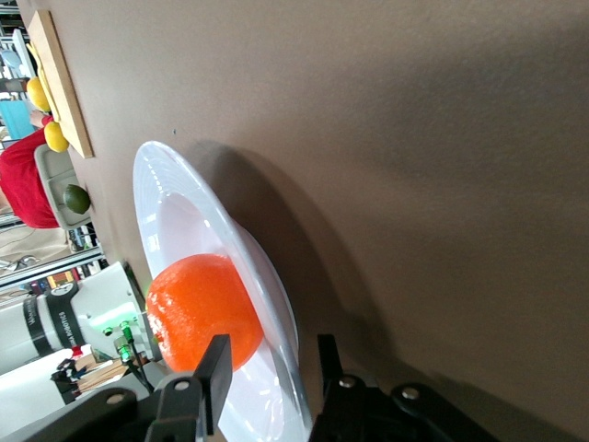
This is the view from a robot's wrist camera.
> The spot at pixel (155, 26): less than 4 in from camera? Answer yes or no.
No.
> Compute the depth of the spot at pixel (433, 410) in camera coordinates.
Roughly 10.0 cm.
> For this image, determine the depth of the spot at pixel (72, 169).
Roughly 166.9 cm.
